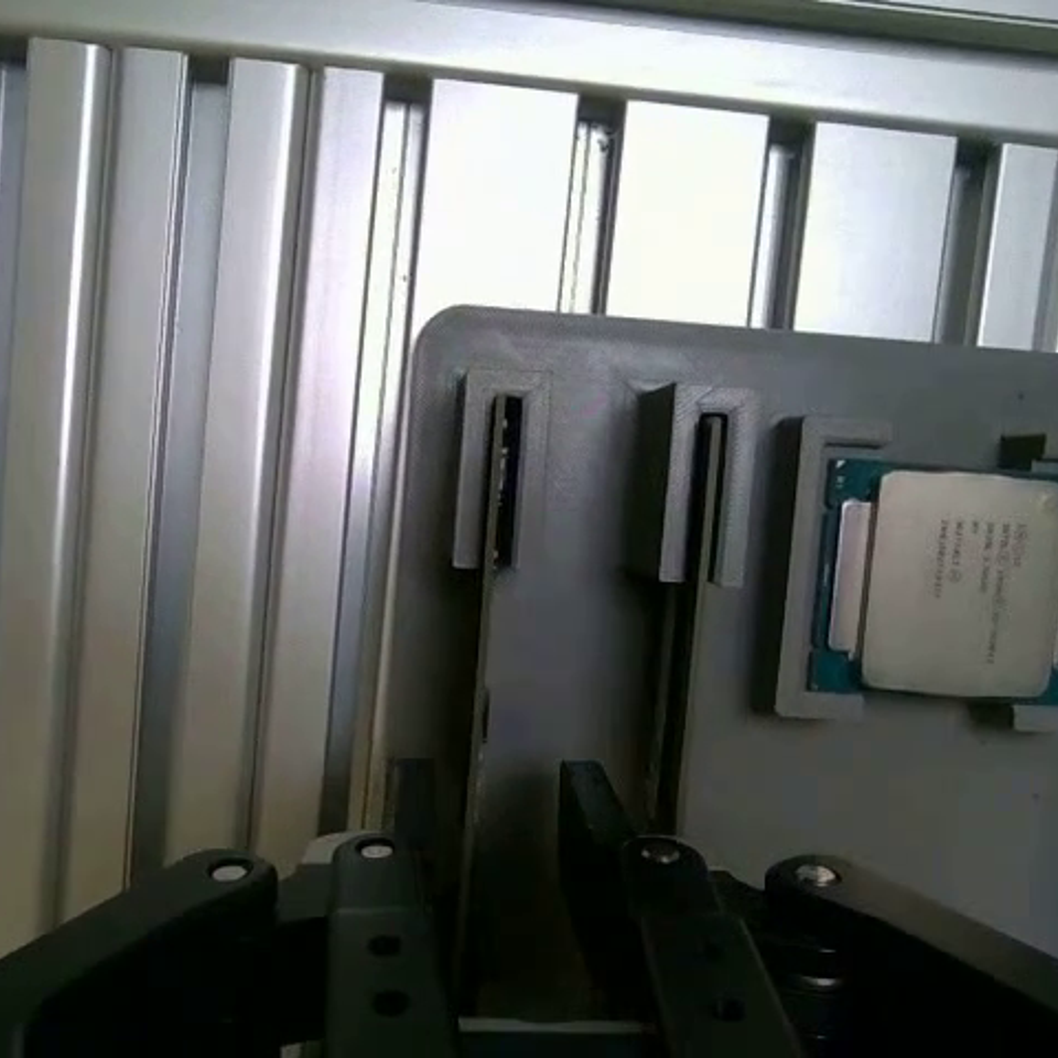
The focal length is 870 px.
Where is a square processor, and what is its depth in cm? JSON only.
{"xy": [951, 589], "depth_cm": 16.1}
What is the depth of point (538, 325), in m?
0.170
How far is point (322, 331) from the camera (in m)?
0.179
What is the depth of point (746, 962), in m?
0.080
